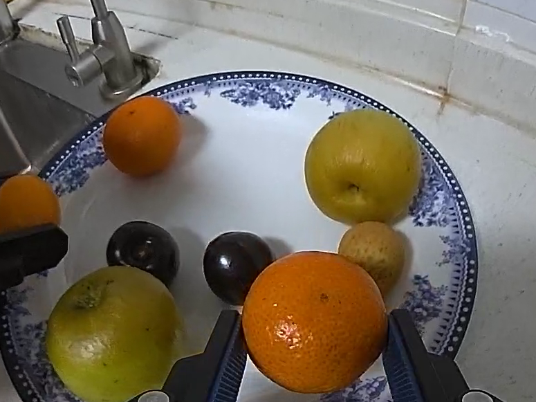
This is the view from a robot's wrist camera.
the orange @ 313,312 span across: 3.7 cm
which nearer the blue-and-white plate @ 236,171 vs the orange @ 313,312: the orange
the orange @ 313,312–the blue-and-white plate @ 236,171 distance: 11.7 cm
